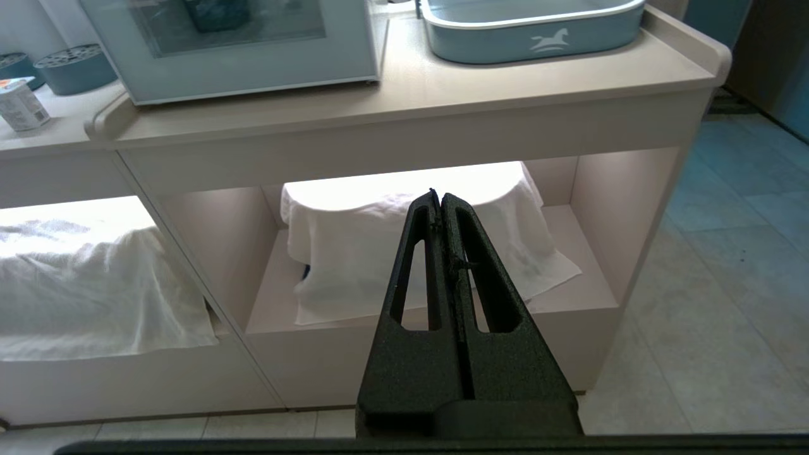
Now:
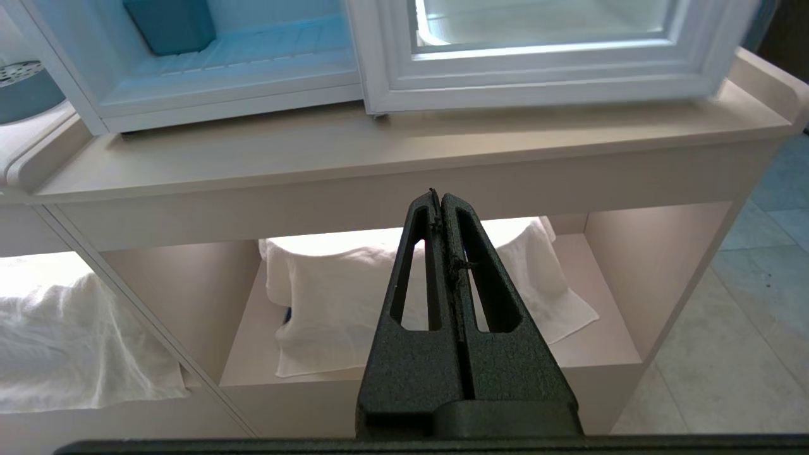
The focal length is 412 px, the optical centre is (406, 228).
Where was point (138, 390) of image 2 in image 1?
[172, 338]
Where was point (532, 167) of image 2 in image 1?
[515, 114]
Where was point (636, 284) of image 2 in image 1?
[612, 238]
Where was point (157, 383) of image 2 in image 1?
[190, 331]
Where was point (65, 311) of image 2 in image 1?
[110, 266]
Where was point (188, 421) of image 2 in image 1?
[213, 372]
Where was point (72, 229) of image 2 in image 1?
[137, 173]
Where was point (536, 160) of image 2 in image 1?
[518, 107]
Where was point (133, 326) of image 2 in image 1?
[170, 279]
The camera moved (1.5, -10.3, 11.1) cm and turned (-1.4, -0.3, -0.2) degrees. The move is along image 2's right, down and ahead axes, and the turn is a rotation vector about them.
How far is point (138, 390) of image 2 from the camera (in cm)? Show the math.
Match in image 1: (172, 338)
Lens distortion: small
With the camera's turn undone = (172, 338) rotated by (1.4, 0.3, 0.2) degrees = (176, 326)
Parallax in y = 326 - 390 = -64 px
Pixels from centre = 326 - 228 = 98 px
Depth = (focal length * move down - pixels from centre * move ahead) / parallax = (412 * (-10.3) - 98 * 11.1) / (-64) = (-4243.6 - 1087.8) / (-64) = -5331.4 / (-64) = 83.3 cm
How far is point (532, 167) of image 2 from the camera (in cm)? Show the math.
Match in image 1: (515, 114)
Lens distortion: small
With the camera's turn undone = (515, 114) rotated by (1.4, 0.3, 0.2) degrees = (519, 103)
Parallax in y = 103 - 167 = -64 px
Pixels from centre = 103 - 228 = -125 px
Depth = (focal length * move down - pixels from centre * move ahead) / parallax = (412 * (-10.3) - (-125) * 11.1) / (-64) = (-4243.6 - (-1387.5)) / (-64) = -2856.1 / (-64) = 44.6 cm
